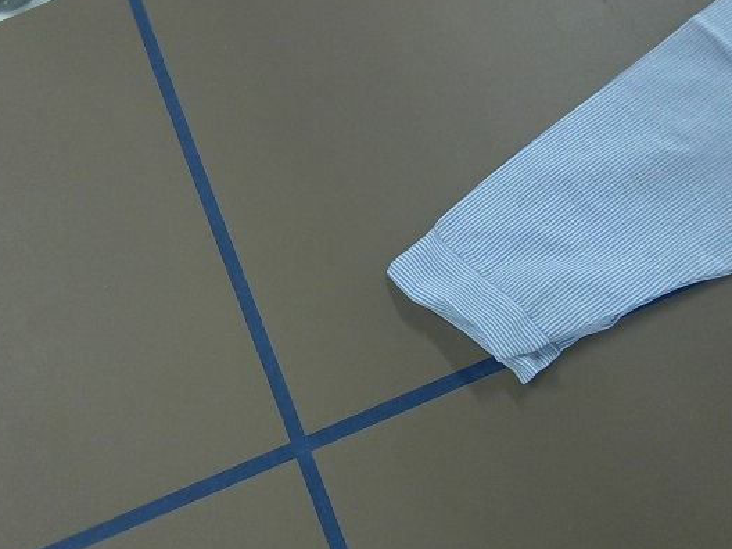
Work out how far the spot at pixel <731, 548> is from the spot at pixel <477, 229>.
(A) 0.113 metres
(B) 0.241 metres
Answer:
B
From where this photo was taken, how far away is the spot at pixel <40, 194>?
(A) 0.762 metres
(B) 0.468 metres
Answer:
B
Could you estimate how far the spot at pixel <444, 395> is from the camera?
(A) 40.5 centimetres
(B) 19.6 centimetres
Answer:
A
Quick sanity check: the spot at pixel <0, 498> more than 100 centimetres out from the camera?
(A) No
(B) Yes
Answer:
A
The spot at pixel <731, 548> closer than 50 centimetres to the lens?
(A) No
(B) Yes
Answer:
B
